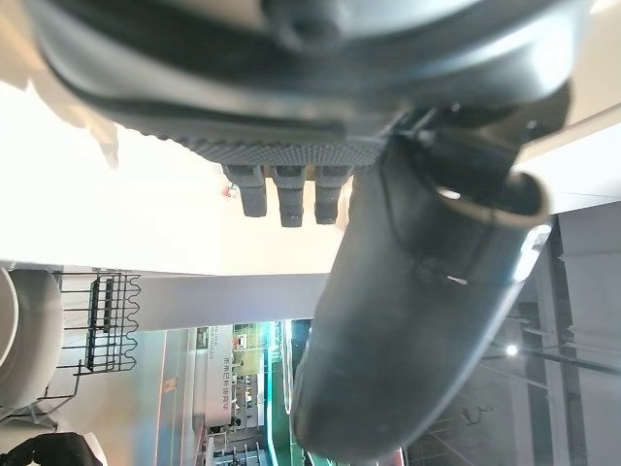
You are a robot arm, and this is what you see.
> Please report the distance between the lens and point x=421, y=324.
6.4 centimetres.
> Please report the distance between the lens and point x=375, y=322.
6.7 centimetres.
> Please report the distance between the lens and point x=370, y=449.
8.3 centimetres.
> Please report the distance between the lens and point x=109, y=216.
18.5 centimetres.
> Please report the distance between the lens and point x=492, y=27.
4.2 centimetres.
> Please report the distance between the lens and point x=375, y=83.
5.0 centimetres.
